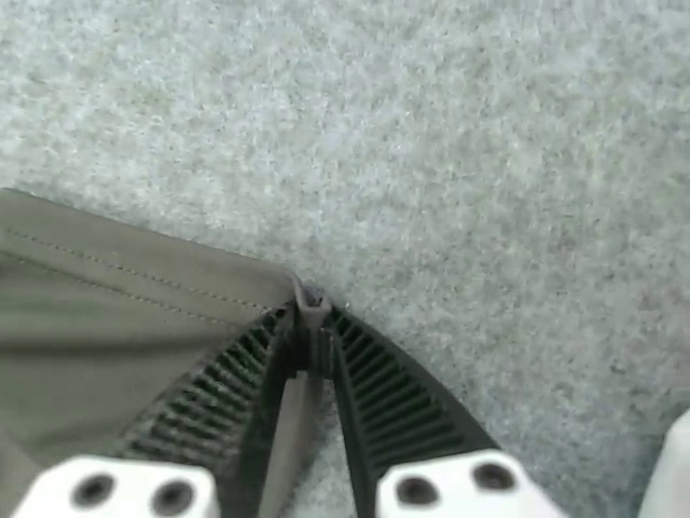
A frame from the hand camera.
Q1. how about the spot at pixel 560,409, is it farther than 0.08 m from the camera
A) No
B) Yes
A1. B

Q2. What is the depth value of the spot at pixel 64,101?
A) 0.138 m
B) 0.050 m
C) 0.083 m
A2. A

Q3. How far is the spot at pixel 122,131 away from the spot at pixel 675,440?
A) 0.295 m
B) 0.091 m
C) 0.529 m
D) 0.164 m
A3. D

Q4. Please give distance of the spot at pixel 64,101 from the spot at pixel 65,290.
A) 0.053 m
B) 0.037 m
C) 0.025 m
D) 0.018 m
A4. A

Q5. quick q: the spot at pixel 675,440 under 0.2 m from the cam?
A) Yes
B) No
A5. A

